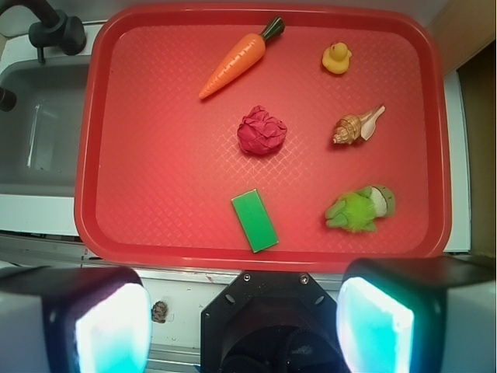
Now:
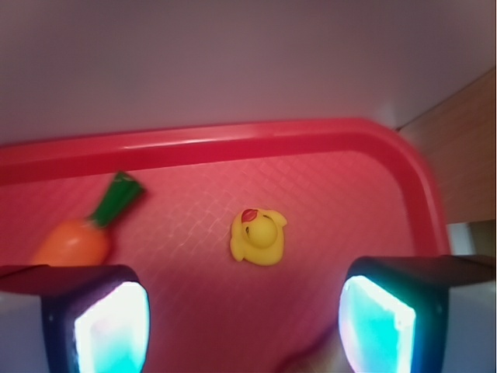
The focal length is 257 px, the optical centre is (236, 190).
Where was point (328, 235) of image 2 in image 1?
[373, 80]
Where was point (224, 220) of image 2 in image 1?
[315, 61]
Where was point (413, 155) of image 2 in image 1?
[430, 44]
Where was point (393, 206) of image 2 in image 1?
[415, 74]
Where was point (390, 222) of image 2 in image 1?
[412, 82]
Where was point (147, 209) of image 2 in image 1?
[275, 49]
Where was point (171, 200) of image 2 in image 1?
[288, 47]
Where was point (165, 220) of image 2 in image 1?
[284, 56]
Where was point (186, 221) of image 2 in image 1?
[295, 58]
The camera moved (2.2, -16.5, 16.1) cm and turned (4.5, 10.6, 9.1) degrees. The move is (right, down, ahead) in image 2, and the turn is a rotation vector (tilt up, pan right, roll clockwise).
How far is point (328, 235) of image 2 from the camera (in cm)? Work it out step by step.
In image 1: (373, 80)
Lens distortion: too large to triangulate
Depth ≈ 18.4 cm
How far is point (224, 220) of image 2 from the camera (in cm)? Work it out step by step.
In image 1: (315, 61)
Lens distortion: small
With the camera's turn undone = (315, 61) rotated by (-4.5, -10.6, -9.1) degrees = (245, 82)
Shift in y = 82 − 220 = -138 px
Pixels from centre = 82 − 190 = -108 px
Depth = (focal length × move down − pixels from centre × move ahead) / shift = (257 × (-16.5) − (-108) × 16.1) / (-138) = (-4240.5 − (-1738.8)) / (-138) = -2501.7 / (-138) = 18.1 cm
